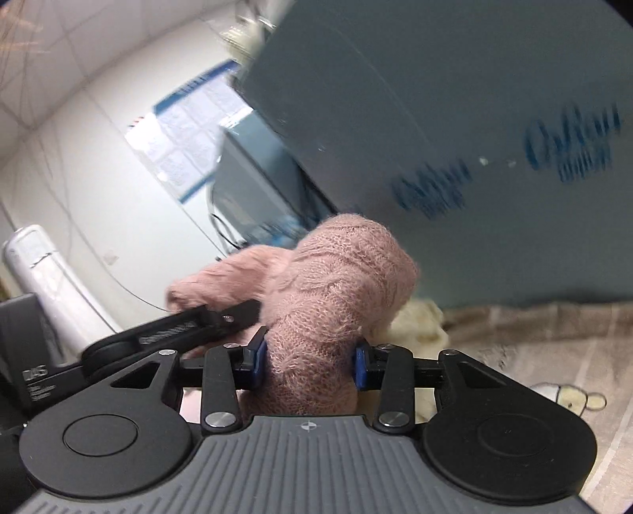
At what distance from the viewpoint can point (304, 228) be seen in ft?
0.90

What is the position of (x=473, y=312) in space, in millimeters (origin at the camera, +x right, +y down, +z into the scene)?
(110, 33, 171)

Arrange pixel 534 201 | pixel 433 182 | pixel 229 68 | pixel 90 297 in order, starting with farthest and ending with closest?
pixel 229 68, pixel 90 297, pixel 433 182, pixel 534 201

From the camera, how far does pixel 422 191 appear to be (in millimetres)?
136

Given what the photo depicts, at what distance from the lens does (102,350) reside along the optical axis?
0.384 ft

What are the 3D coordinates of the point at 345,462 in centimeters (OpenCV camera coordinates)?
(0.7, 3.6, 4.4)

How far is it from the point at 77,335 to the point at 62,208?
0.98m

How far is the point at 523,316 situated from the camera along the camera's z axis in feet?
0.46

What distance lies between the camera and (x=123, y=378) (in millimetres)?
68

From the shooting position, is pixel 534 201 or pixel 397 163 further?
pixel 397 163

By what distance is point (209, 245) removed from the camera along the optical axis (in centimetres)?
192.0

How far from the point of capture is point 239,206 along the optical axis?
432 millimetres

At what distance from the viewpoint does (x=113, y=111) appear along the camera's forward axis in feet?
5.37

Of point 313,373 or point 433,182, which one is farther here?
point 433,182

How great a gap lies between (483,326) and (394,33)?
172mm

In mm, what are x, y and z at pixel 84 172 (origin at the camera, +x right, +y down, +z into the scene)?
(-1574, -641, 1579)

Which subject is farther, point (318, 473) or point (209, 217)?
point (209, 217)

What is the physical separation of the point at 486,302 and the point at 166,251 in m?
1.96

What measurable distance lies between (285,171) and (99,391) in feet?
0.78

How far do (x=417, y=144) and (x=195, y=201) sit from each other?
1.98m

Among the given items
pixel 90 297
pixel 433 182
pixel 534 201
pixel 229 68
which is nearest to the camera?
pixel 534 201

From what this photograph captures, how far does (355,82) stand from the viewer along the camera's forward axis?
4.48 inches

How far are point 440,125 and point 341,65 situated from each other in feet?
0.17
